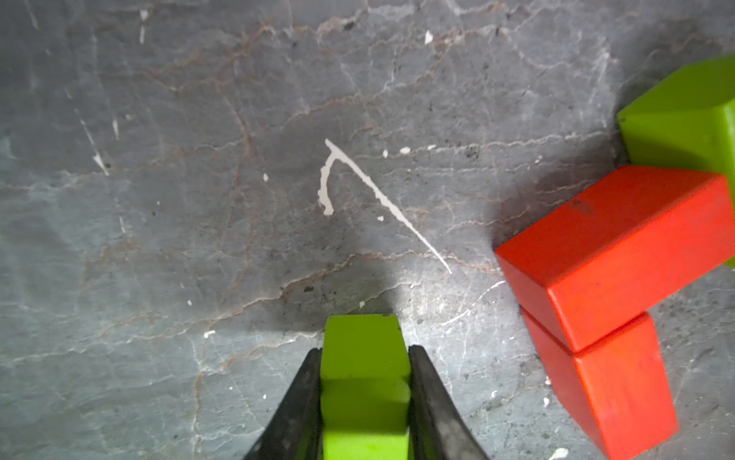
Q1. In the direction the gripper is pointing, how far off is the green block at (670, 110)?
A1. Roughly 0.024 meters.

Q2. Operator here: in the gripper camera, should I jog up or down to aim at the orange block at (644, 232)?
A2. Up.

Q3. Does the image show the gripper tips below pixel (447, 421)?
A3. No.

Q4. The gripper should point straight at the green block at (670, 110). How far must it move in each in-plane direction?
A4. Right by 0.095 meters and up by 0.081 meters.

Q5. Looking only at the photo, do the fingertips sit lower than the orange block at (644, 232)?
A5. Yes.

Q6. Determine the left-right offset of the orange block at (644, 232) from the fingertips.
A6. Right by 0.082 meters.

